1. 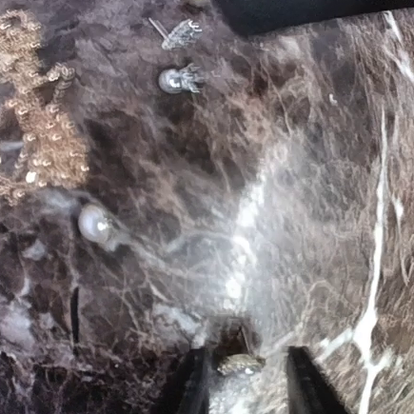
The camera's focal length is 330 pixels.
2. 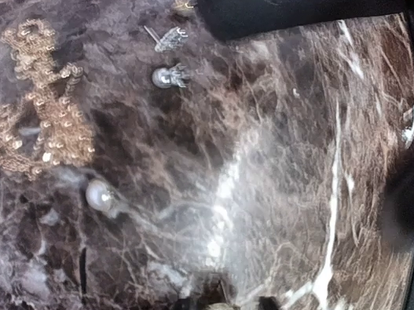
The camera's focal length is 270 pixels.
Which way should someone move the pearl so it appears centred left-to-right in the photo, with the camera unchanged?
Right.
